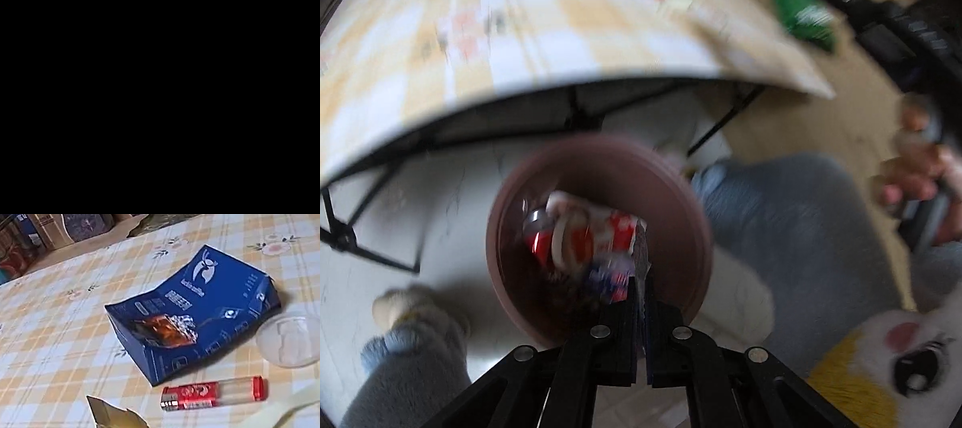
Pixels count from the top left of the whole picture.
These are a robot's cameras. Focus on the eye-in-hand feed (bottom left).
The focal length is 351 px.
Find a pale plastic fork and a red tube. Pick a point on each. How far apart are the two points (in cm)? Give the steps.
Pale plastic fork: pixel (276, 416), depth ≈ 24.3 cm
Red tube: pixel (213, 393), depth ≈ 27.4 cm
Difference in the image plane ≈ 4.4 cm
Depth difference = 27.4 - 24.3 = 3.1 cm
Straight-line distance = √(difference in the image plane² + depth difference²) = √(4.4² + 3.1²) = 5.4 cm
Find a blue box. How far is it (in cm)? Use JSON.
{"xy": [196, 310], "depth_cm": 35.8}
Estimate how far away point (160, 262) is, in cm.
51.6
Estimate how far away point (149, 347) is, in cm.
30.0
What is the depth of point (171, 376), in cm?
32.0
